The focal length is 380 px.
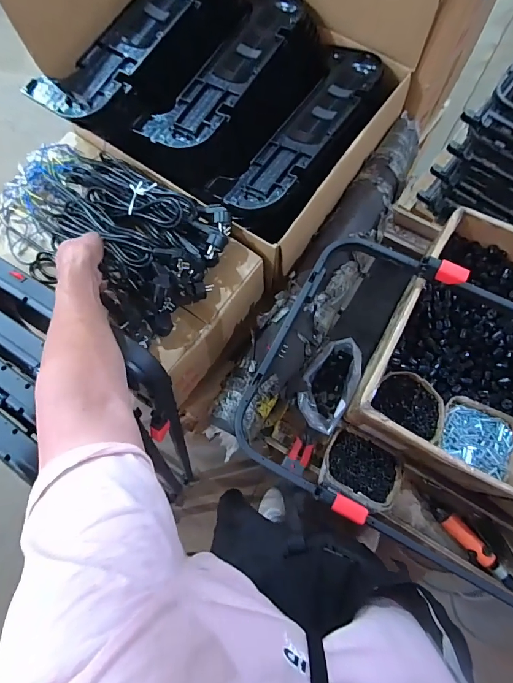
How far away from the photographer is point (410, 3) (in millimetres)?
729

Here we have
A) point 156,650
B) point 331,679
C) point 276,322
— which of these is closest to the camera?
point 156,650

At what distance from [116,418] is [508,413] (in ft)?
2.658

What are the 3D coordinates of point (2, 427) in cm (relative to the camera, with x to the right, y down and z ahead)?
(-36.7, 12.4, 54.2)

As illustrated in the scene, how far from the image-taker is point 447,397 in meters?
0.811

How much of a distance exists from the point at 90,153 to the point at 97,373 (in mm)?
628

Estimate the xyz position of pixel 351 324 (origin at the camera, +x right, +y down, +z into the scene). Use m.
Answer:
(0.267, -0.049, 1.050)

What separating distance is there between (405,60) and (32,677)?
3.569 ft

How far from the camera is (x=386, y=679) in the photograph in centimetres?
28.5

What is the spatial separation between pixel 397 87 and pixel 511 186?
1195 millimetres

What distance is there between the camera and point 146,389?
626 millimetres

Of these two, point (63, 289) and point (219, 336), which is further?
point (219, 336)

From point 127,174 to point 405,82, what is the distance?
0.641 metres

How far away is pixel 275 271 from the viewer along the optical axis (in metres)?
0.789

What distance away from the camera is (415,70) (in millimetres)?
825

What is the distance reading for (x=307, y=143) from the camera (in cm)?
77.4

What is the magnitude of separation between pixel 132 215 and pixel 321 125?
44.7 centimetres

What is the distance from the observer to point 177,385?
72.0 centimetres

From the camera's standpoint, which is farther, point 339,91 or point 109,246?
point 339,91

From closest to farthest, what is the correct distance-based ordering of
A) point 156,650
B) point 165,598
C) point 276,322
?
1. point 156,650
2. point 165,598
3. point 276,322

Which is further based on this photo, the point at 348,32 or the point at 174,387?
the point at 348,32

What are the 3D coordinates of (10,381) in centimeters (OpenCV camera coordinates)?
(-37.0, 5.9, 56.4)

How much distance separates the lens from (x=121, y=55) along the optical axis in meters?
0.739
